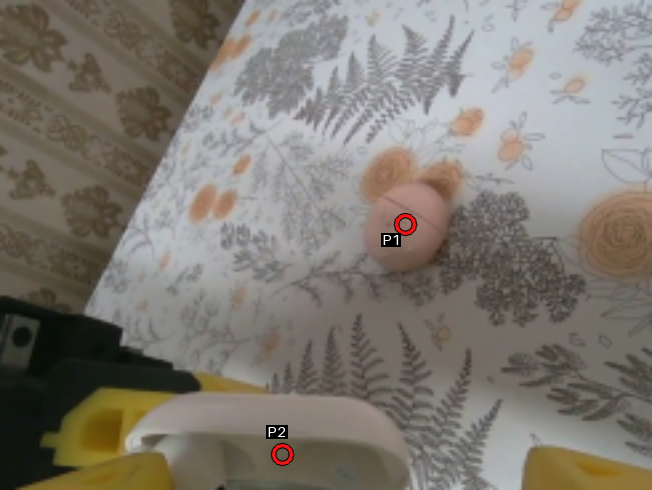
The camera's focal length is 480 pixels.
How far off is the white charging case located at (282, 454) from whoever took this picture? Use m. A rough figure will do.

The white charging case located at (282, 454) sits about 0.10 meters away.

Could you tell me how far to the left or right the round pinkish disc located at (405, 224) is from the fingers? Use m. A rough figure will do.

It's 0.03 meters to the right.

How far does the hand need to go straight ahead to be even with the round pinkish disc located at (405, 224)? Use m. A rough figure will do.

Close to 0.17 meters.

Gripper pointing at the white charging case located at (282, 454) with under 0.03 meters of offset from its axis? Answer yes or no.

Yes

